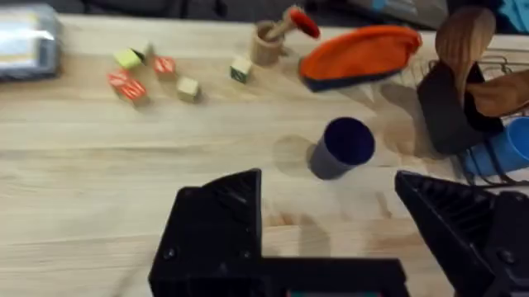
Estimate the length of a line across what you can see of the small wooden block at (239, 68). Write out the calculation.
Real span ~ 3.9 cm
Edges: (236, 80), (243, 58)
Apparent span = sqrt((243 - 236)**2 + (80 - 58)**2) = 23 px
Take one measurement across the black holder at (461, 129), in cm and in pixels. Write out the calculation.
Real span ~ 26.0 cm
Edges: (419, 84), (518, 185)
Apparent span = sqrt((518 - 419)**2 + (185 - 84)**2) = 141 px
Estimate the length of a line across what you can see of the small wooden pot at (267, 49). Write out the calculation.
Real span ~ 5.3 cm
Edges: (252, 41), (282, 45)
Apparent span = sqrt((282 - 252)**2 + (45 - 41)**2) = 30 px
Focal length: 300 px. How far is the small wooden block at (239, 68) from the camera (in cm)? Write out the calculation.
Depth = focal length * real span / apparent span = 300 * 3.9 / 23 = 50.9 cm
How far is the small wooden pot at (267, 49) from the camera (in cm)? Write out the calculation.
Depth = focal length * real span / apparent span = 300 * 5.3 / 30 = 53.0 cm
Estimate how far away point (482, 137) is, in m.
0.44
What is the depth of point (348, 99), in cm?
57.6
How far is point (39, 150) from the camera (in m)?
0.46
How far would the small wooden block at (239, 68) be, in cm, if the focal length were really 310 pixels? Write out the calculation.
Depth = focal length * real span / apparent span = 310 * 3.9 / 23 = 52.6 cm
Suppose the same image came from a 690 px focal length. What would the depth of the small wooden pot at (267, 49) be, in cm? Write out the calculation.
Depth = focal length * real span / apparent span = 690 * 5.3 / 30 = 121.9 cm
